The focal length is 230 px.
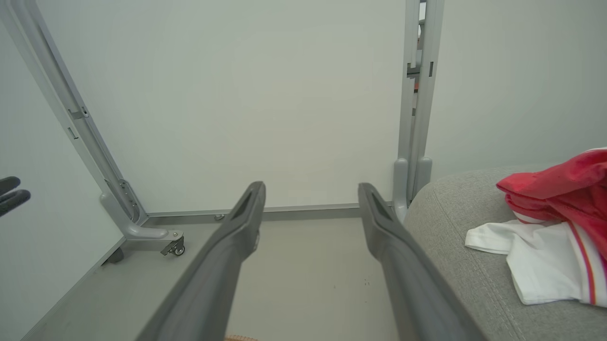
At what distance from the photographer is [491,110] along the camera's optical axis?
1.883ft

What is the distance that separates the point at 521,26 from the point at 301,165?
61.2cm

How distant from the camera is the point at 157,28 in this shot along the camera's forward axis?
0.555 meters

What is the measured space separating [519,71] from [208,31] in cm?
74.3

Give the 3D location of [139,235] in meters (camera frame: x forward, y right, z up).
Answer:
(0.731, -0.530, -0.210)

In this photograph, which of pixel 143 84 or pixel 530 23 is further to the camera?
pixel 143 84

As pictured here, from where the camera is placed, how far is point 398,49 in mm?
537

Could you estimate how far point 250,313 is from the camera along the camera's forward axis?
55.4cm

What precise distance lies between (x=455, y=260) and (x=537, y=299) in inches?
3.37

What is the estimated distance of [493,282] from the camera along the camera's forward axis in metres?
0.230

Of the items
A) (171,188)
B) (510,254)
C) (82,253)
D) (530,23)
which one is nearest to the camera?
(510,254)

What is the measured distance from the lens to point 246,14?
1.738ft

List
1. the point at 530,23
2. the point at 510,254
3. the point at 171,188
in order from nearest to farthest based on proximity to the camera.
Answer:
the point at 510,254 < the point at 530,23 < the point at 171,188

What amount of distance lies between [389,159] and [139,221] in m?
0.889

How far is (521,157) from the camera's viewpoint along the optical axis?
620 mm

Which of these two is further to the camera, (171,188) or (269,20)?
(171,188)

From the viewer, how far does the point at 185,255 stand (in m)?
0.745

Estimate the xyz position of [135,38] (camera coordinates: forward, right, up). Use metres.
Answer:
(0.569, -0.430, 0.336)

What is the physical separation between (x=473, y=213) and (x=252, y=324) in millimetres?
510

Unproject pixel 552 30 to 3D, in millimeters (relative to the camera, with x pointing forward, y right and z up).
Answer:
(475, 546, 309)

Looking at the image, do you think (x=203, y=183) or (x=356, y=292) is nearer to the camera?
(x=356, y=292)

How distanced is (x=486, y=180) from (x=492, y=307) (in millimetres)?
202

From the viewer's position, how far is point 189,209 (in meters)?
0.832
